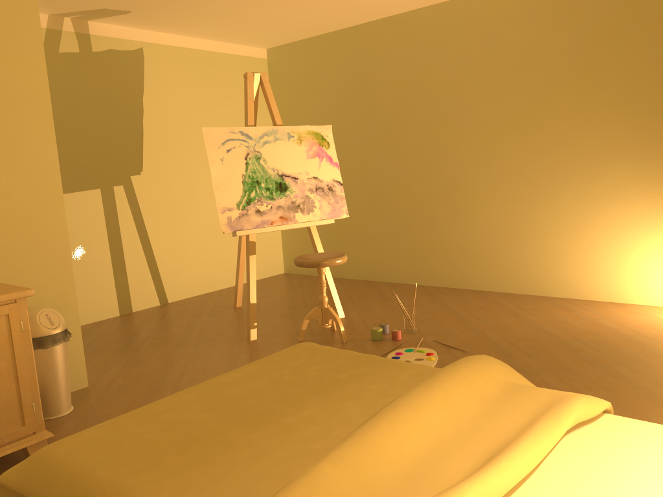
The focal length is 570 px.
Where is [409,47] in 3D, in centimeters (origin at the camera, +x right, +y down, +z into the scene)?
(68, -174, 497)

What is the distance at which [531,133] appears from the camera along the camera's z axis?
441cm

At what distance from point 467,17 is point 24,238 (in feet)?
11.9

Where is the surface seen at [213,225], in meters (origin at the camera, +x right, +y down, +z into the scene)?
(-1.15, -0.22, 5.59)

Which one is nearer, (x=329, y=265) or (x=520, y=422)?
(x=520, y=422)

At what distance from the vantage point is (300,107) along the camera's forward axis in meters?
5.86

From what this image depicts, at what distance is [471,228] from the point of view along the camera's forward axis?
4.85 meters

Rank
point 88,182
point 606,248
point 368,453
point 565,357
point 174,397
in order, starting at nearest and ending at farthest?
point 368,453 < point 174,397 < point 565,357 < point 606,248 < point 88,182

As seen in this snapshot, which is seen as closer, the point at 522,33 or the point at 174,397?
the point at 174,397

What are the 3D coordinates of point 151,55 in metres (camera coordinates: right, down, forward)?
(-1.57, -1.68, 5.00)

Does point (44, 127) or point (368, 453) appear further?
point (44, 127)

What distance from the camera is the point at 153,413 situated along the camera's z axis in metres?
1.71

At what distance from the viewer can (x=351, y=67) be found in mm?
5384

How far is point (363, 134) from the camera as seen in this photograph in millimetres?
5413

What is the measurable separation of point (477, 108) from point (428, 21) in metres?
0.87

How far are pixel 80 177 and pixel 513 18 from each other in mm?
3587

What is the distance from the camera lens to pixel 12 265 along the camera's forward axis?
288 centimetres

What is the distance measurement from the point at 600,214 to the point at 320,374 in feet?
10.1

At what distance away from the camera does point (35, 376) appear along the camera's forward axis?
2.32 meters

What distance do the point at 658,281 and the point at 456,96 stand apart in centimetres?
208

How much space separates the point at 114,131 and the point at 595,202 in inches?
151

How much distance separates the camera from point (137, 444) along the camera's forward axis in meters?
1.51

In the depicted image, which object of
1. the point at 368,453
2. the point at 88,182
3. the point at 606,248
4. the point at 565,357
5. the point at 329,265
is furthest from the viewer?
the point at 88,182
